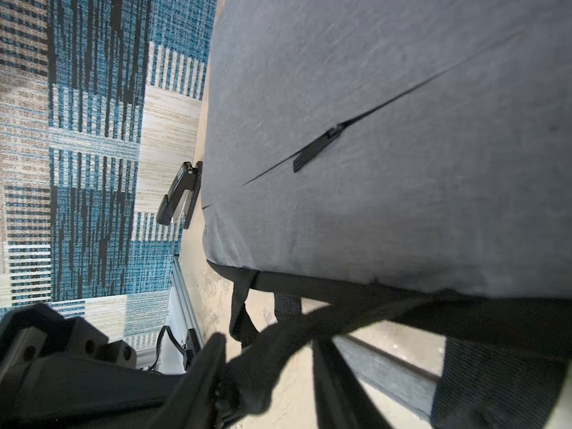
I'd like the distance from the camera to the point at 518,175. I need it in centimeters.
about 8.2 cm
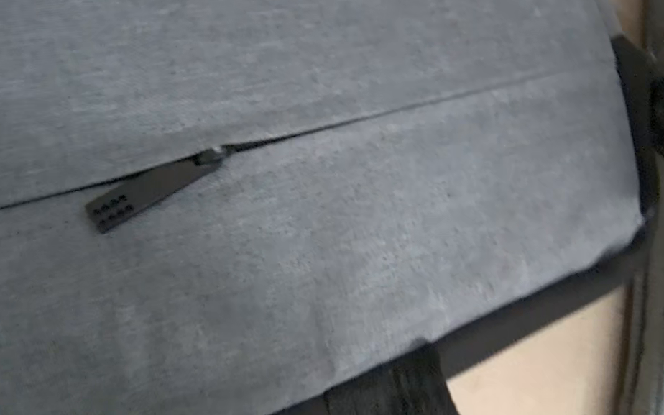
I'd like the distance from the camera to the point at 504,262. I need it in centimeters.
about 16.2 cm
